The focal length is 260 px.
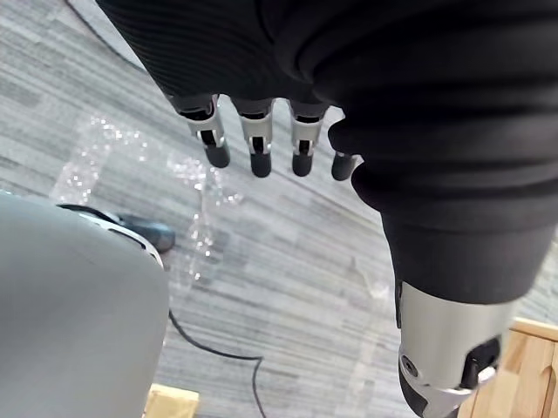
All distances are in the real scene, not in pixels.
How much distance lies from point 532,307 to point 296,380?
3.667ft

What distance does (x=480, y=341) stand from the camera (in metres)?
0.061

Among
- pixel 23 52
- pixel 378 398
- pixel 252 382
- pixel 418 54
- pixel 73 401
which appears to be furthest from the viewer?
pixel 378 398

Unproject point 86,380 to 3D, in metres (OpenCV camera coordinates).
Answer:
(-0.083, 0.069, 0.110)

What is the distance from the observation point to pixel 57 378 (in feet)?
0.330

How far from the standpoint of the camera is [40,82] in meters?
0.483

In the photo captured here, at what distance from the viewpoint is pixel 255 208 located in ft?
2.091

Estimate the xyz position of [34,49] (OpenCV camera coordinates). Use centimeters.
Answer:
(-46.3, -31.1, 48.0)

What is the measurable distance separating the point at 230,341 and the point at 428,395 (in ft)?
1.947

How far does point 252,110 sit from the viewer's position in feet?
0.434

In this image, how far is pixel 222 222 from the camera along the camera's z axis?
60.5cm

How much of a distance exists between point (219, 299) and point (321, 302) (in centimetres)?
27.1

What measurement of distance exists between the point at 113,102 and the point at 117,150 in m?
0.096

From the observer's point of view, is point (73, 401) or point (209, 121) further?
point (209, 121)

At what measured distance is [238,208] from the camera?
621 millimetres

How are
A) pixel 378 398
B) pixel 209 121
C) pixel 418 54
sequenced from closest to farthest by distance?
pixel 418 54 < pixel 209 121 < pixel 378 398

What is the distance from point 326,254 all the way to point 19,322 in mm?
655

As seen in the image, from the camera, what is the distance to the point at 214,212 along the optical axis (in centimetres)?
59.7

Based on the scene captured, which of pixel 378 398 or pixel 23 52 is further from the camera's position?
pixel 378 398

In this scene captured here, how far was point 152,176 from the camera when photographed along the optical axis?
0.549 meters

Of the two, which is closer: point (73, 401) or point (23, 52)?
point (73, 401)

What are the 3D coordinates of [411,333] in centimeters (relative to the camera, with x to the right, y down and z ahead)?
(3.5, 3.2, 7.4)

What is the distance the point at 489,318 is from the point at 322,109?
100 millimetres
